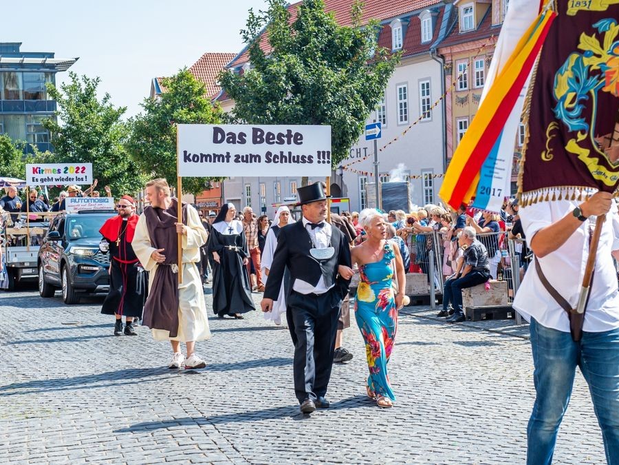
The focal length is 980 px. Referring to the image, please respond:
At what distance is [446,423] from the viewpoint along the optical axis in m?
7.23

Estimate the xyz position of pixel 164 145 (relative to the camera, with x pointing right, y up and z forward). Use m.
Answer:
(-7.44, 4.46, 50.78)

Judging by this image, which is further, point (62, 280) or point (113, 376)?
point (62, 280)

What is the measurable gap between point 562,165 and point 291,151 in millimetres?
7819

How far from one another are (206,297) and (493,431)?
45.2 ft

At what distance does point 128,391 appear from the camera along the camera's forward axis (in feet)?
29.6

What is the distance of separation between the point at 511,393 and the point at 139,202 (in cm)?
6851

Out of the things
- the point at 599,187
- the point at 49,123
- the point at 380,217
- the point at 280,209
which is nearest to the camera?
the point at 599,187

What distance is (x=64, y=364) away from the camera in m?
11.0

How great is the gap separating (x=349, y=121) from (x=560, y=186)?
1212 inches

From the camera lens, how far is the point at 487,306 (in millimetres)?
14428

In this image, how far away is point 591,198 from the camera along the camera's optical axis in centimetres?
411

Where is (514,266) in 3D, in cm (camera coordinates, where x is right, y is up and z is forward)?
(291, -49, 1392)

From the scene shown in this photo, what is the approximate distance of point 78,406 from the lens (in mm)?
8423

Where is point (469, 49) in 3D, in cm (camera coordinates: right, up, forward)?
(696, 797, 4264)

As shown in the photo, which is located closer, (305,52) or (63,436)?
(63,436)

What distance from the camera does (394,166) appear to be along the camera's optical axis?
48.0 m

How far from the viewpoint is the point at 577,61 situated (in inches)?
172

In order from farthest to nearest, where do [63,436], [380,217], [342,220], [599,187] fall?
[342,220]
[380,217]
[63,436]
[599,187]

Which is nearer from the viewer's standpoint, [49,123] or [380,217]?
[380,217]

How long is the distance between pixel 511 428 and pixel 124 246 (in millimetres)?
7974

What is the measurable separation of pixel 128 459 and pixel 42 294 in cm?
1603

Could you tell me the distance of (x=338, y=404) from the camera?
818 cm
